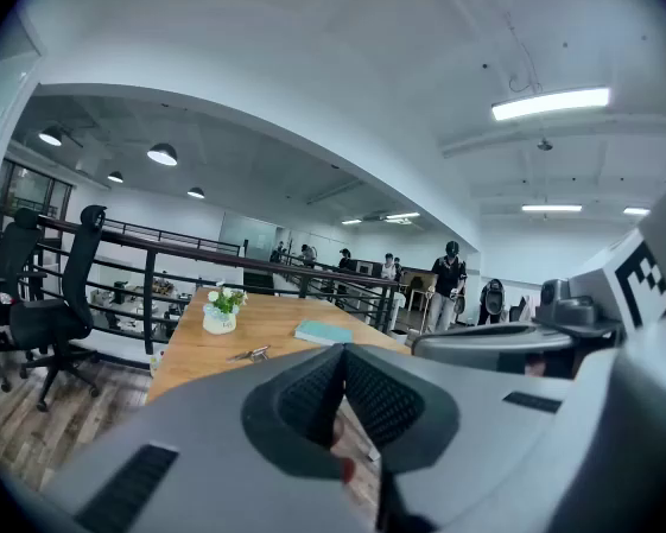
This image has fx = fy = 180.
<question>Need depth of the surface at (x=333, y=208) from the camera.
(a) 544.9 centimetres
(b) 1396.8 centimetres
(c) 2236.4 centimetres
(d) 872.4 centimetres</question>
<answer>a</answer>
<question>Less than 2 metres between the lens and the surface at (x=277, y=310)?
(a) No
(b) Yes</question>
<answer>b</answer>
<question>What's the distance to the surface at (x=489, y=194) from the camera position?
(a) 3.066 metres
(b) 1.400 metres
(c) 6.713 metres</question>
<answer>a</answer>
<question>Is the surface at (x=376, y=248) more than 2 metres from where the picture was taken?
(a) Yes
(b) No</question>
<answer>a</answer>
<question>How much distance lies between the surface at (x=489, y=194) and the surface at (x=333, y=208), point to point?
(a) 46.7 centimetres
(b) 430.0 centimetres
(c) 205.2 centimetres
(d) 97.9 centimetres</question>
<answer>b</answer>
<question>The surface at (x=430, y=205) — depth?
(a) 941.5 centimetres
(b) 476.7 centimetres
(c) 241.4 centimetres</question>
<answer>c</answer>
